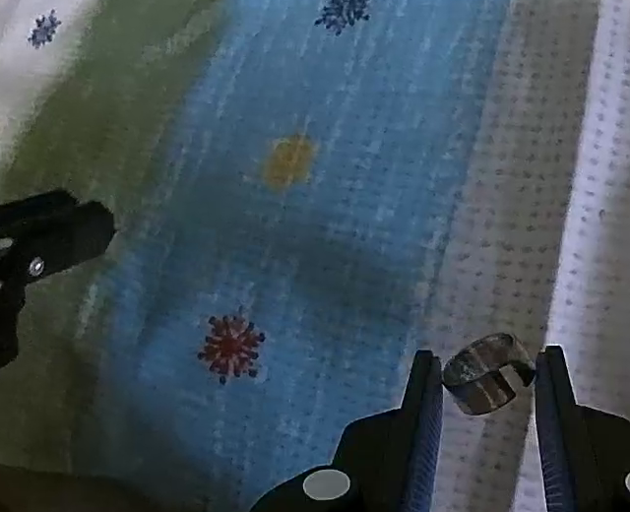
Question: Assess if the point at (624, 217) is at a larger distance from the camera than the point at (624, 459).
Answer: yes

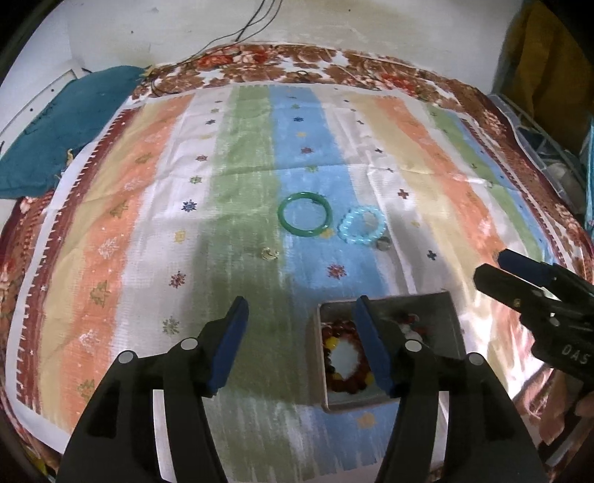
Question: Assess if the point at (307, 427) is at a larger distance from the camera than the point at (487, 212).
Answer: no

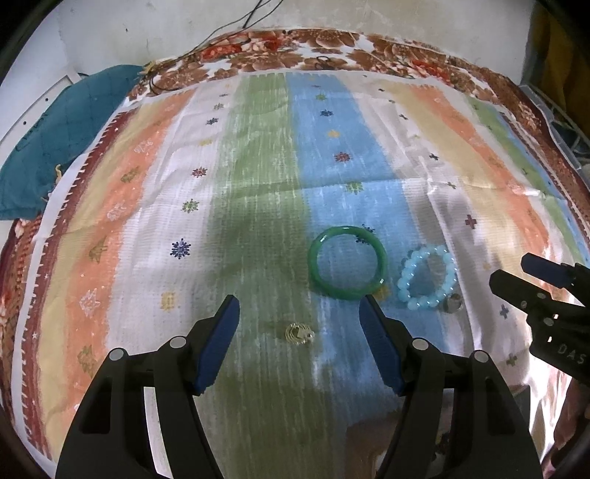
Question: Assess if the point at (419, 360) is at a larger distance from the camera than the point at (216, 104).
Answer: no

